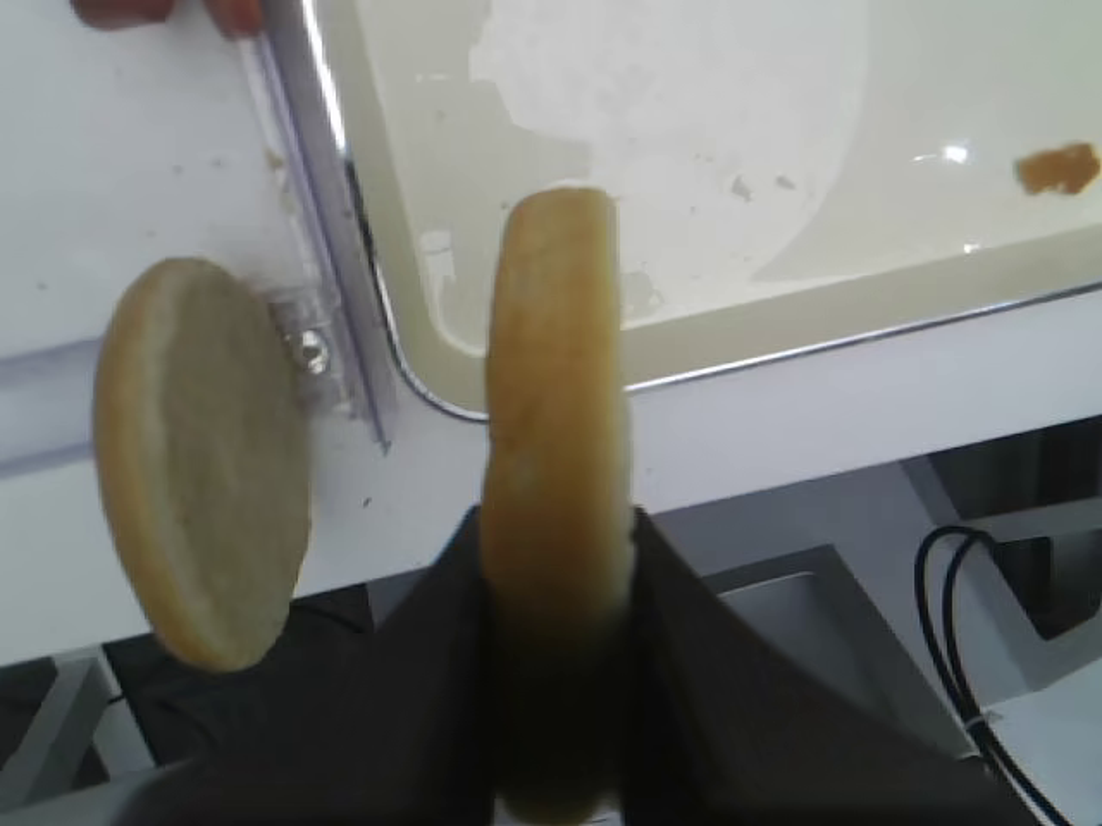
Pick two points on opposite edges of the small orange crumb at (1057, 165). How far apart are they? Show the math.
Real size ≈ 1.4 cm
Endpoints: (1053, 150), (1064, 193)
Size in pixels = √((1064 − 1053)² + (193 − 150)²) = 44 px
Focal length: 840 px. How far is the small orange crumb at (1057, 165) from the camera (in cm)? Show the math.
Distance from the camera = focal length × real size / size in pixels = 840 × 1.4 / 44 = 26.7 cm
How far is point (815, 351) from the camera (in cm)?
24.9
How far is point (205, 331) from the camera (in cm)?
18.9
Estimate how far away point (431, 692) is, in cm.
7.1
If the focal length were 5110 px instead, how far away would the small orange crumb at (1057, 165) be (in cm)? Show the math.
Distance from the camera = focal length × real size / size in pixels = 5110 × 1.4 / 44 = 162.6 cm
